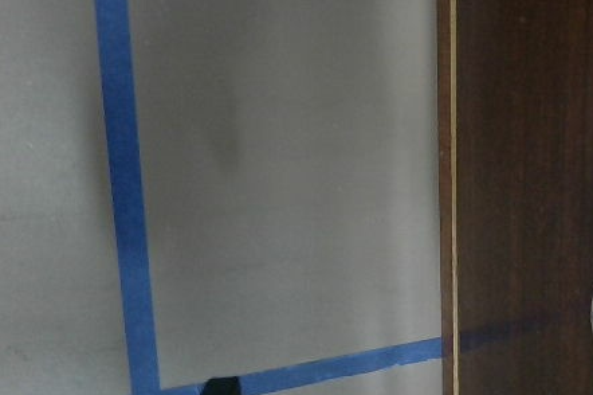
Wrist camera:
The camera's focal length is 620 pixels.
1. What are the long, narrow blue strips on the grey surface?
Blue tape
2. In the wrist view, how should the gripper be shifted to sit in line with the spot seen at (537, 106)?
The alignment correction needed for the spot seen at (537, 106) in the gripper's frame is 1.4 inches right and 2.8 inches up.
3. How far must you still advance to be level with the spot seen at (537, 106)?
Projected onto the approach axis, the distance from the fingertips to the spot seen at (537, 106) comes to 1.6 inches.
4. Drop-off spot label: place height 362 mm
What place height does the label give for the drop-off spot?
The label gives a place height of 362 mm.
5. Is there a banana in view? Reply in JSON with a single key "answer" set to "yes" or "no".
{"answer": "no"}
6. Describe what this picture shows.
A plain grey surface is marked with two strips of blue tape meeting near the bottom, with a dark brown wood-look panel on the right and a small black shape at the bottom edge.
